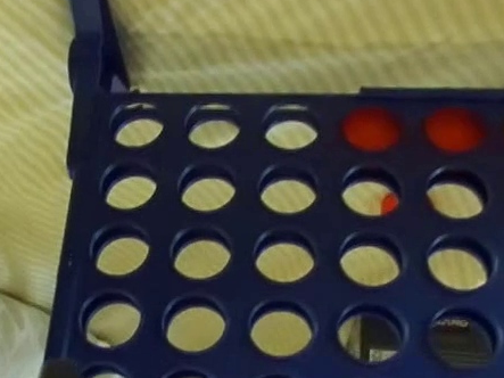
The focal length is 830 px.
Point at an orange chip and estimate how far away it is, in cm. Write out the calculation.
Pixel: (370, 128)
Edges: (343, 129), (398, 129)
Apparent span = 398 - 343 = 55 px
Actual span ≈ 2.4 cm
Depth = focal length × actual span / apparent span = 830 × 2.4 / 55 = 36.2 cm
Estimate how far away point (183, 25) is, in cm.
39.5
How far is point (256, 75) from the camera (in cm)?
41.6
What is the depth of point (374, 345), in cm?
33.9
